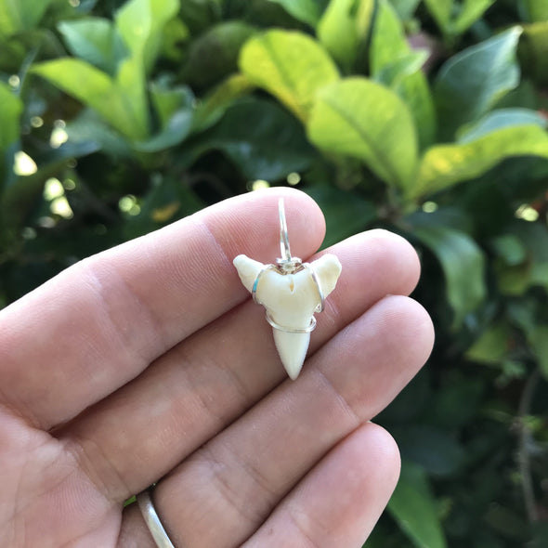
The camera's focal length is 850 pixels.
- est. distance the silver wire wrap at (x=285, y=270) to the silver bail loop at (x=284, y=244): 0.5 centimeters
- straight-line distance pixel (x=135, y=354) to the shark tooth pendant at (x=290, y=295): 3.3 centimeters
- the shark tooth pendant depth: 16.6 centimeters
- farther object (pixel (x=135, y=354) | pixel (x=402, y=222)): pixel (x=402, y=222)
- depth reading for the silver wire wrap at (x=285, y=270): 16.7 centimeters
- the silver bail loop at (x=284, y=244) distance to camera: 16.6 centimeters
- lens-to-pixel (x=484, y=231) distance: 20.4 centimeters
- est. distance pixel (x=402, y=222) to pixel (x=484, y=231): 2.2 centimeters
